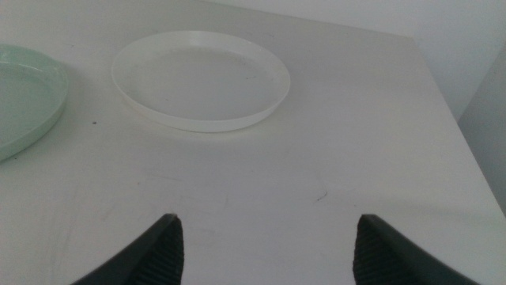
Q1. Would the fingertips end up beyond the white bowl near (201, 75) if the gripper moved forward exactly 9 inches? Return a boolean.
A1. false

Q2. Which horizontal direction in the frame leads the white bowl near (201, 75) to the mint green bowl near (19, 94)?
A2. left

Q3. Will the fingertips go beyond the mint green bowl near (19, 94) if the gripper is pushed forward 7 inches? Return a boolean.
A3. false

